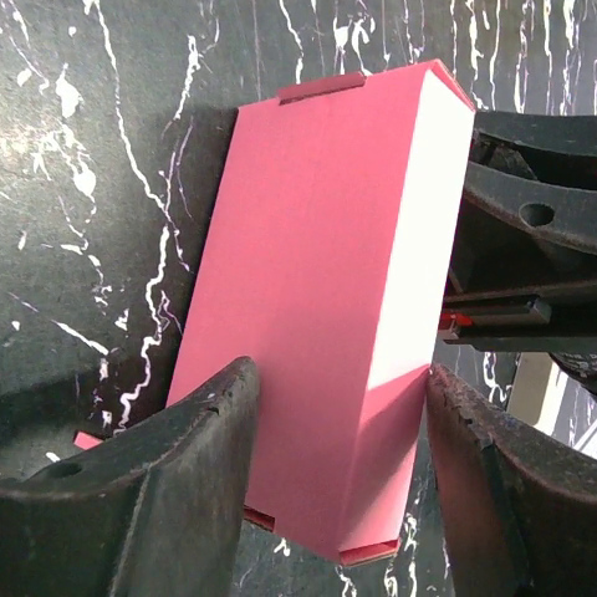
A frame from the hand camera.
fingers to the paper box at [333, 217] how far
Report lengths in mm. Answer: Looks like 41 mm.
